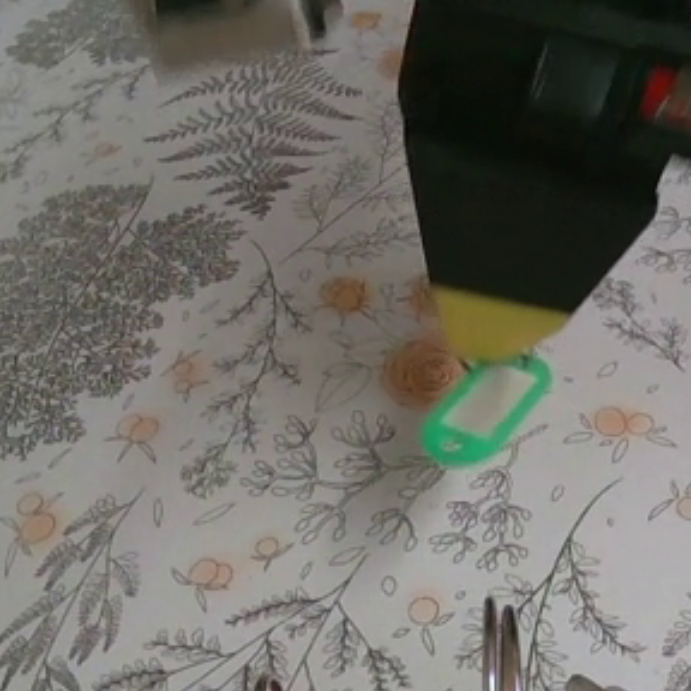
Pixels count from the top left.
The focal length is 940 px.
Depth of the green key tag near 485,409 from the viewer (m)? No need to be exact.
About 0.25 m.
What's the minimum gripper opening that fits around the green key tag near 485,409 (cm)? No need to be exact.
About 2 cm.
